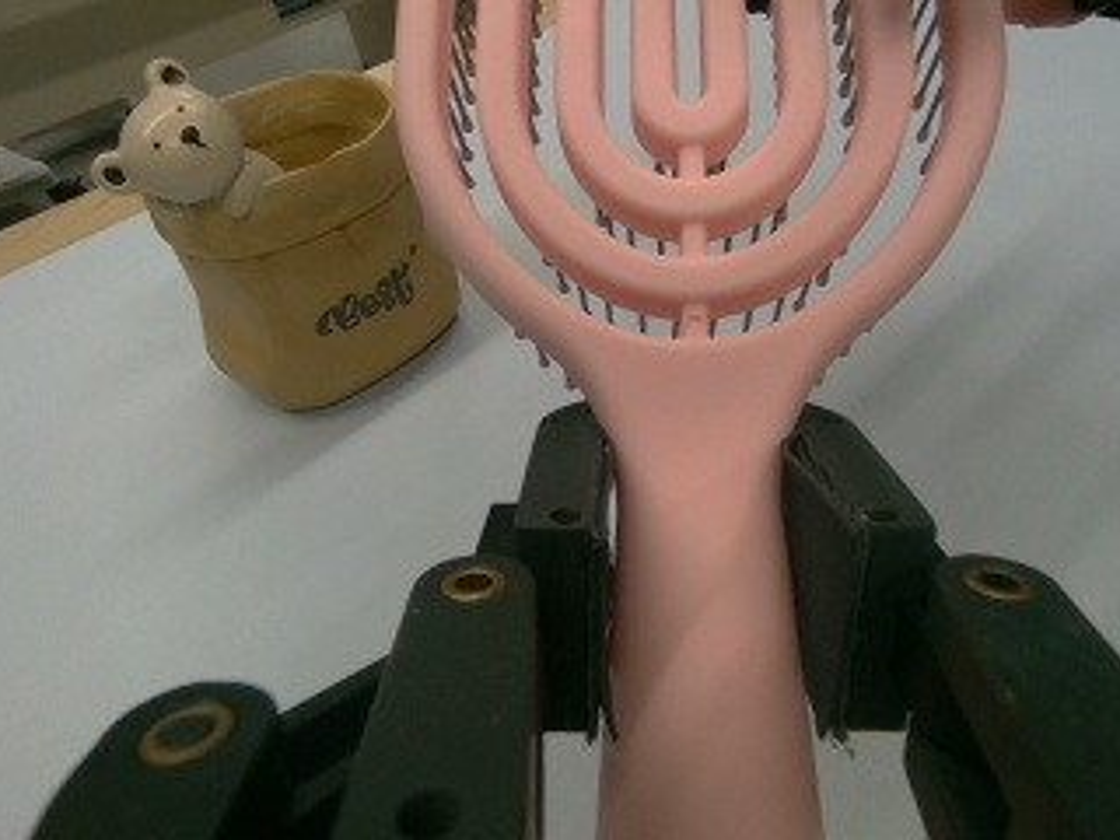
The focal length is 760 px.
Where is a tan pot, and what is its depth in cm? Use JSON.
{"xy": [323, 274], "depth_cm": 21.8}
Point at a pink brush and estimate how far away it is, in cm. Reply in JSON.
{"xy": [687, 316], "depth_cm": 8.5}
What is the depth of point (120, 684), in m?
0.191
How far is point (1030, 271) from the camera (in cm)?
25.8
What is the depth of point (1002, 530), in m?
0.194
